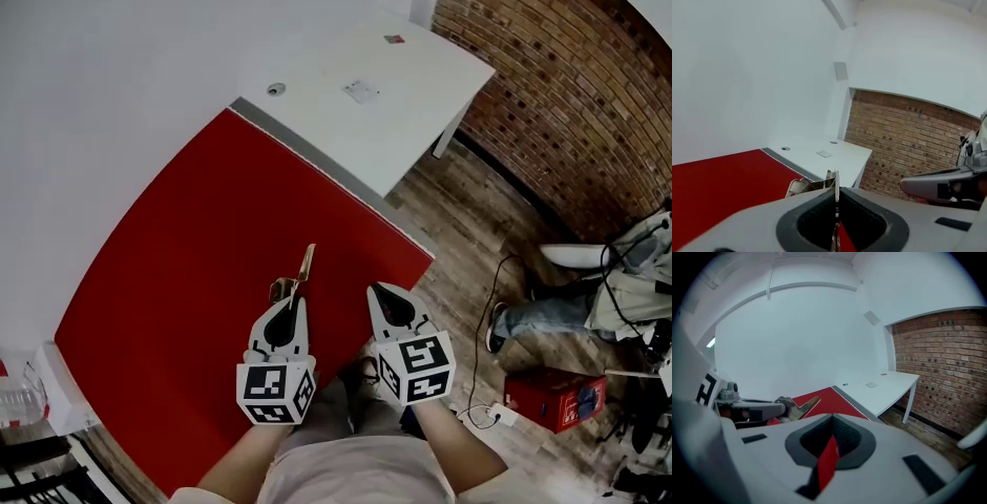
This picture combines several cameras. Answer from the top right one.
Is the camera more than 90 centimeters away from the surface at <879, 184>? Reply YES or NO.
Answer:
YES
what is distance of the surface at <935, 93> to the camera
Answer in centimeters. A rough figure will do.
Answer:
87 centimeters, roughly.
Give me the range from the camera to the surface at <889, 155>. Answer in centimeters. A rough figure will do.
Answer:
125 centimeters from the camera.
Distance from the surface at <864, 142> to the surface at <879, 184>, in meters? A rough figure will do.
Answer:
~0.64 meters
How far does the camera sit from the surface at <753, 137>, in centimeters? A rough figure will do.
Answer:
It's roughly 62 centimeters from the lens.
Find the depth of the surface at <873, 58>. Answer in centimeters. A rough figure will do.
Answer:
That's 119 centimeters.
